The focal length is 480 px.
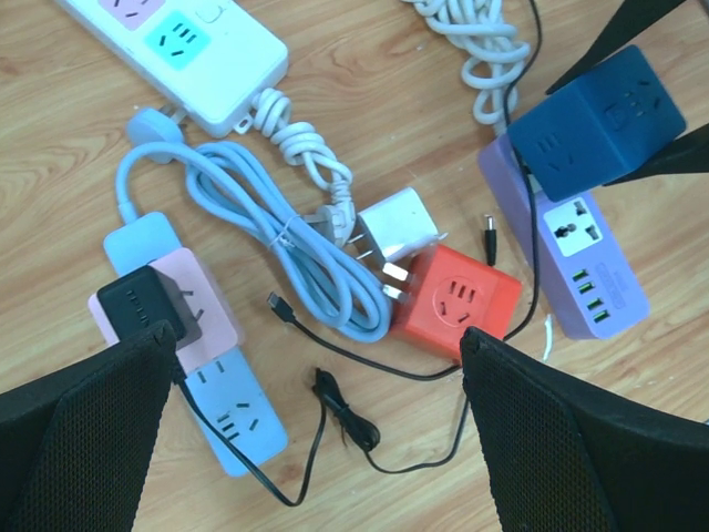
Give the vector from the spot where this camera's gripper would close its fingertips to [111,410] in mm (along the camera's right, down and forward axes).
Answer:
(-40, 11, -50)

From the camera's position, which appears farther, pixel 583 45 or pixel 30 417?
pixel 583 45

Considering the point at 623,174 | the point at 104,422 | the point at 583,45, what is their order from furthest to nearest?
the point at 583,45, the point at 623,174, the point at 104,422

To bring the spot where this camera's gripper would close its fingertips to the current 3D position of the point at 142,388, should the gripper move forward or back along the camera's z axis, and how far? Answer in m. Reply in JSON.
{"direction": "back", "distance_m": 0.032}

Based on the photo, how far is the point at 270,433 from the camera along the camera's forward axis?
11.55 inches

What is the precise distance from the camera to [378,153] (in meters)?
0.36

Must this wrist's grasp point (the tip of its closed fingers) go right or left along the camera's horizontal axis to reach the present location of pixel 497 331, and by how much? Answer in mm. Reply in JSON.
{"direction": "right", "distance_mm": 98}

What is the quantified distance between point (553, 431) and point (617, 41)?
0.744 feet

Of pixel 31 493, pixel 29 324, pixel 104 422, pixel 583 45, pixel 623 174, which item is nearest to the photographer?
pixel 31 493

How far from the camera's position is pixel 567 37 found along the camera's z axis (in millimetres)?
404

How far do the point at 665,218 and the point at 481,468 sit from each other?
24.2cm

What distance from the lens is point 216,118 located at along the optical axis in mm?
314

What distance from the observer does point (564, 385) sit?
0.10 m

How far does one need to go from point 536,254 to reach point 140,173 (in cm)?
28.7

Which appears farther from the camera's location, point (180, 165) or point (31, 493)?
point (180, 165)

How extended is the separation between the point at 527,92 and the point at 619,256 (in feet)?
0.48

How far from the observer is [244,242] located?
0.33 meters

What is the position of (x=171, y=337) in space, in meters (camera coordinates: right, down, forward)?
(-0.056, 0.022, 0.141)

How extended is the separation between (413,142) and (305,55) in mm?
106

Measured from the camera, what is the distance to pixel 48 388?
0.09m

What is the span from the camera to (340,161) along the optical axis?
0.35 metres

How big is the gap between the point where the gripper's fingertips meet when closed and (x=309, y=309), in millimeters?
165

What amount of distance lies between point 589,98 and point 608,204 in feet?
0.48

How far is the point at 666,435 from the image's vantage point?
0.07 metres

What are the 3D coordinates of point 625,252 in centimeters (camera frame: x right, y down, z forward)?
(20.7, -1.1, 38.3)

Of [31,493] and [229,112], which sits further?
[229,112]

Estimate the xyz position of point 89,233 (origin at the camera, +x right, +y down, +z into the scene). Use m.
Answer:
(-0.184, -0.023, 0.317)
